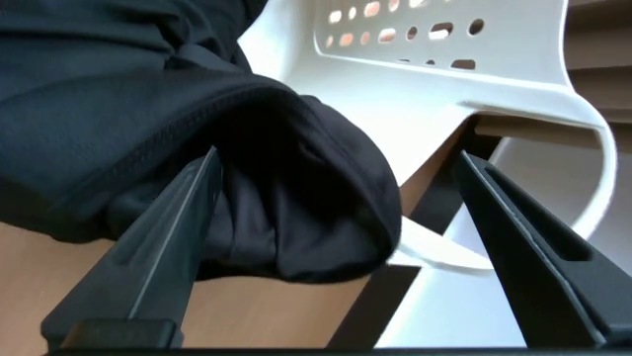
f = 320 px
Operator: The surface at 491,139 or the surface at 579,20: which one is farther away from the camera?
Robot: The surface at 491,139.
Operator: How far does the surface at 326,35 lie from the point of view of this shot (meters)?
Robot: 0.394 m.
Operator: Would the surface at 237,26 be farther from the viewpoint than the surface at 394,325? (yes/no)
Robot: No.
